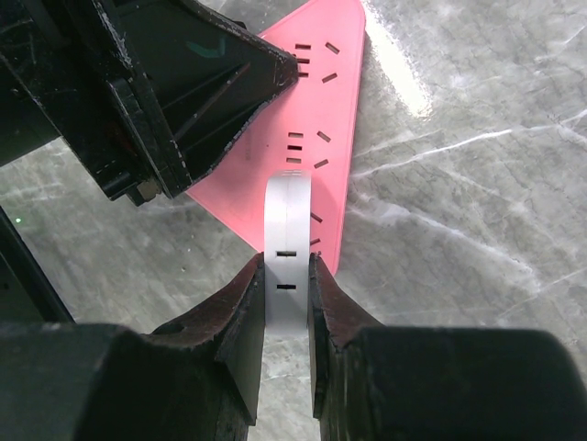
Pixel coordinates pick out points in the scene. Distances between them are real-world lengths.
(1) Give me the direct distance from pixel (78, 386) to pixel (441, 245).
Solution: 8.0 inches
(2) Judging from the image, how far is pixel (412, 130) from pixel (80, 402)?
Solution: 7.8 inches
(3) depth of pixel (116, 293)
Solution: 10.9 inches
